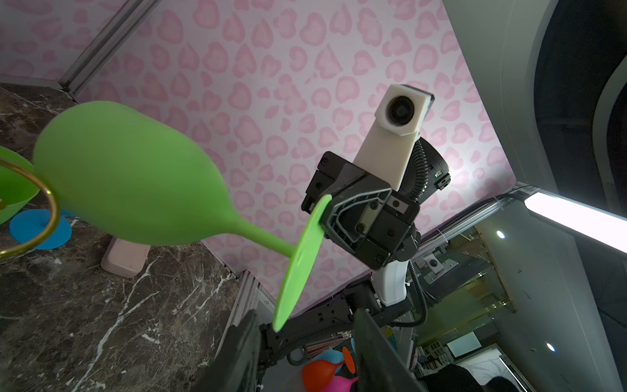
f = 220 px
camera to the surface at <555, 204> distance pls
I need it in centimetres. Number only.
54.8
Checking: how far is the surface at <463, 140> from my camera right now? I need it in centimetres. Number only.
69.1
Where along the depth axis is the surface at <83, 43>, counting from the camera? I need it in centimetres. Number only.
54.6
the surface at <368, 205> further than 8 cm from cam
Write 1 for yes and 0 for no.
1
